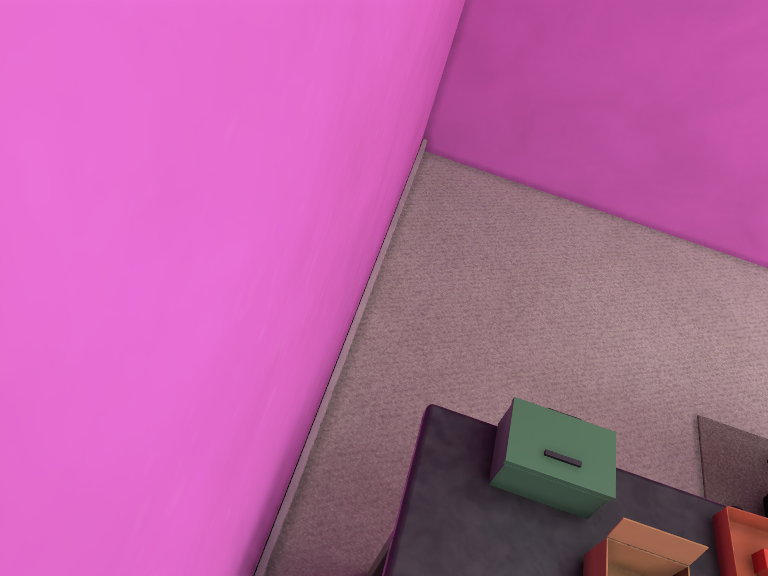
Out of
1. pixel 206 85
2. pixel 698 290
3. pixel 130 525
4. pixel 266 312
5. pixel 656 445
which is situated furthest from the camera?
pixel 698 290

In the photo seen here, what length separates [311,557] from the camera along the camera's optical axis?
1822 millimetres

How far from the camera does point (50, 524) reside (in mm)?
281

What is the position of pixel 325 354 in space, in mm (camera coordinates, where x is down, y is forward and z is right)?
(166, 1608, -146)

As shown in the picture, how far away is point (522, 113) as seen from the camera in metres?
2.902

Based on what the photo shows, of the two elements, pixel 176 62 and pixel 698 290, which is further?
pixel 698 290

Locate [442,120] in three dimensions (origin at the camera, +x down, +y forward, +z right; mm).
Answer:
(-788, 3031, 275)

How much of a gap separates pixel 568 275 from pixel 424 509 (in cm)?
185.3

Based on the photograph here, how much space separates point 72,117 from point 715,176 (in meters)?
3.146

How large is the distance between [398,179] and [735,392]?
1.606 metres

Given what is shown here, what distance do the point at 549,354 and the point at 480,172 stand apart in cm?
107.1

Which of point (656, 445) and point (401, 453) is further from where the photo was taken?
point (656, 445)

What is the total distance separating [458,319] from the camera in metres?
2.513

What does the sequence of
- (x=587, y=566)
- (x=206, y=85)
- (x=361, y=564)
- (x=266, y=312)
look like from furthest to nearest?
(x=361, y=564) > (x=587, y=566) > (x=266, y=312) > (x=206, y=85)

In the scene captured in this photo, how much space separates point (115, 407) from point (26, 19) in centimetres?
19.9

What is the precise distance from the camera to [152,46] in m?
0.227

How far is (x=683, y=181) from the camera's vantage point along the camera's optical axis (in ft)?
9.636

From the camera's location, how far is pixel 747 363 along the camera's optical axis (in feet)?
8.833

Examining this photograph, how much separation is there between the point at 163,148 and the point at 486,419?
209.2cm

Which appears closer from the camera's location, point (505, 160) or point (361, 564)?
point (361, 564)

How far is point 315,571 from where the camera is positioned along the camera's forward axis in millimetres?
1800

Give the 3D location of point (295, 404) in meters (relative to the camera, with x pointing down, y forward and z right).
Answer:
(0.227, 1.258, -0.173)

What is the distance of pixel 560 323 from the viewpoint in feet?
8.577
